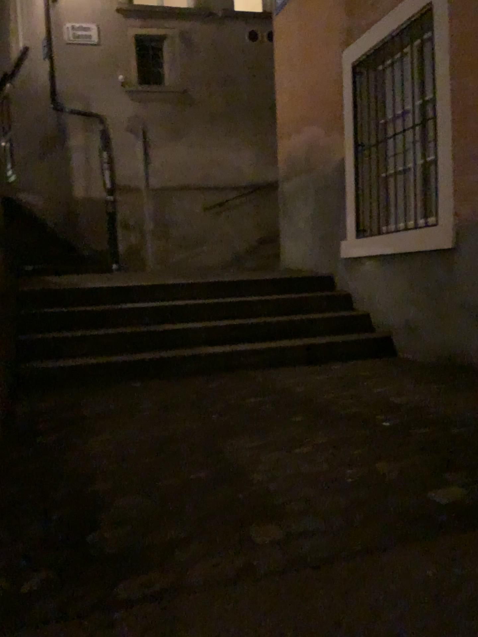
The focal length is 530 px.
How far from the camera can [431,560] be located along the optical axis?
1234 millimetres

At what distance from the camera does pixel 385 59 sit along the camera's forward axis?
4.13 m

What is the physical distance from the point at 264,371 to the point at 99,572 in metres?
2.38

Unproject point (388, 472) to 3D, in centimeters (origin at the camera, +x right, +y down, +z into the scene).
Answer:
(50, 53, 176)

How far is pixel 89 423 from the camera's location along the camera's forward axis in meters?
2.51

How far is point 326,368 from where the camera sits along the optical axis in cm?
358

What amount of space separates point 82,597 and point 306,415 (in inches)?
58.7

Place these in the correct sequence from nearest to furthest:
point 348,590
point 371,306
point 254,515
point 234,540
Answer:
point 348,590 < point 234,540 < point 254,515 < point 371,306

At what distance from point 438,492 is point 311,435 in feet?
2.21

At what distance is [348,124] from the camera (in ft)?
14.9

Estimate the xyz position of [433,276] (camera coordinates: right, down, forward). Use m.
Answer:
(1.30, -0.23, 3.54)

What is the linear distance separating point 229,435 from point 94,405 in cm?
92

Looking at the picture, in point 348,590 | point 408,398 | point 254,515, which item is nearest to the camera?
point 348,590

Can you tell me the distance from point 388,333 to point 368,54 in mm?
2227

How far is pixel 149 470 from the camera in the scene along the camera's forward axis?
1.89 meters

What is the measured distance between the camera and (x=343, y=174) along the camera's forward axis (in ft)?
15.3

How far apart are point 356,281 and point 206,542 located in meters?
3.53

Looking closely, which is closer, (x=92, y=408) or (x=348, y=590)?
(x=348, y=590)

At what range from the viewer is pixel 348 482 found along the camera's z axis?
1693 mm

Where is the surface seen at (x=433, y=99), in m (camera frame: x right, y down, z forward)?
(1.27, -1.38, 3.47)

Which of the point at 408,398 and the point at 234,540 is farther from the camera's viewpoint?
the point at 408,398

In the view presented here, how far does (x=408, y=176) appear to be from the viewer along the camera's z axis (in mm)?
3820
